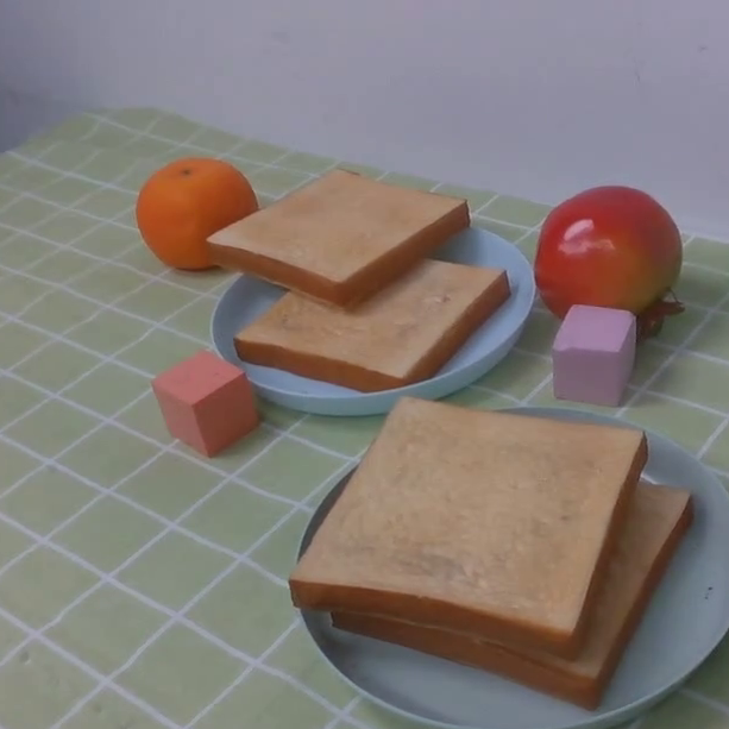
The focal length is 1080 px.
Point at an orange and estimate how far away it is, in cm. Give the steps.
Location: (195, 198)
Endpoints: (155, 255), (227, 162)
Span in pixels = √((227 − 155)² + (255 − 162)²) = 118 px
True span ≈ 7.5 cm
Depth = focal length × true span ÷ span in pixels = 1080 × 7.5 ÷ 118 = 68.6 cm
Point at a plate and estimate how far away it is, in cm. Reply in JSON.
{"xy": [438, 693], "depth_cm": 41.6}
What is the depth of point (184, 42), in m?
0.86
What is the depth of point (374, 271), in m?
0.61
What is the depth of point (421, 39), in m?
0.71
